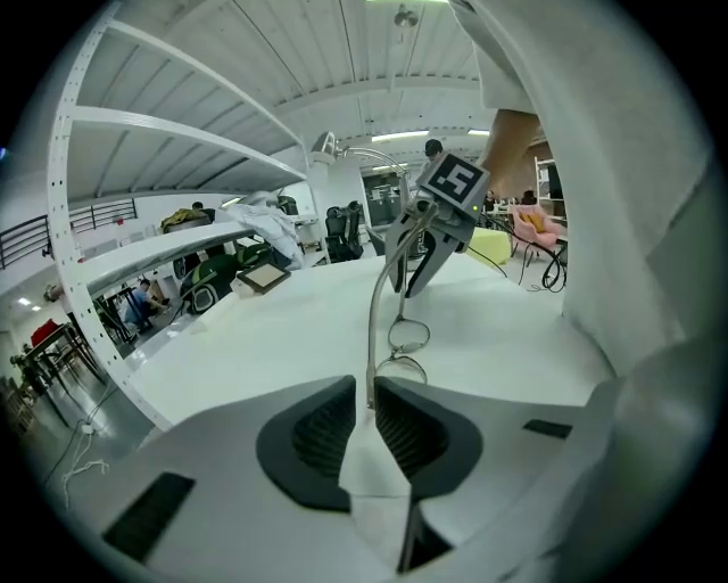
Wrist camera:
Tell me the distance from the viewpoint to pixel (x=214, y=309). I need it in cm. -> 36.5 cm.
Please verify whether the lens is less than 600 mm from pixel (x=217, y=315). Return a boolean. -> True
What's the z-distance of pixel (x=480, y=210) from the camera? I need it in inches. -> 6.8 in.
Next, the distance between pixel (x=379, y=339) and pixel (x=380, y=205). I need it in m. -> 5.133 m.
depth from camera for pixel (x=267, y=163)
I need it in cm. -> 87.7 cm.
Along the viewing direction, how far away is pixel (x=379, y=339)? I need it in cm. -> 21.8 cm.
